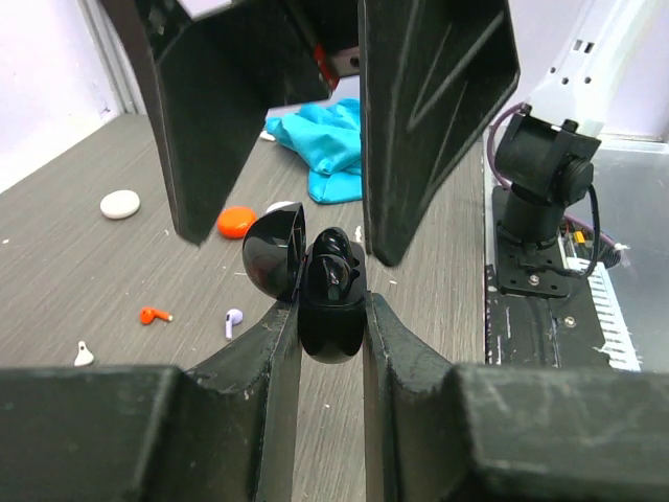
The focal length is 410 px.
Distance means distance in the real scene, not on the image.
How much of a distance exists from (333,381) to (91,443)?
1.131ft

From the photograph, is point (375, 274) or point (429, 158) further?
point (375, 274)

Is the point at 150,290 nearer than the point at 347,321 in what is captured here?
No

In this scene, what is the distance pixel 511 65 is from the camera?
12.9 cm

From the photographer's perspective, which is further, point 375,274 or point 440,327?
point 375,274

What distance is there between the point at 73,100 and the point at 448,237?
2.360ft

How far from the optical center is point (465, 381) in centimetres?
3.8

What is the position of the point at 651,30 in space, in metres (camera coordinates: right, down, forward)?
(0.445, -0.311, 0.570)

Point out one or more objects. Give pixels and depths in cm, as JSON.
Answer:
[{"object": "loose red earbud", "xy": [155, 314], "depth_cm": 41.9}]

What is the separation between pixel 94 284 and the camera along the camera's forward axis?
461 mm

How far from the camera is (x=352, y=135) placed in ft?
1.951

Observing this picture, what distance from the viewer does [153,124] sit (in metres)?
0.153

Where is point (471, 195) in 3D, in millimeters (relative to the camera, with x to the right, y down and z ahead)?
(191, -80, 569)

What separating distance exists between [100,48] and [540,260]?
85.7 cm

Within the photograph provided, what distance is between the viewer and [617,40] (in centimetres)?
33.9

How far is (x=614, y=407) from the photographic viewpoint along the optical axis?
3.2 cm

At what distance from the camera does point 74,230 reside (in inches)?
21.22

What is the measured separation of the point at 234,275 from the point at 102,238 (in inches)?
7.82
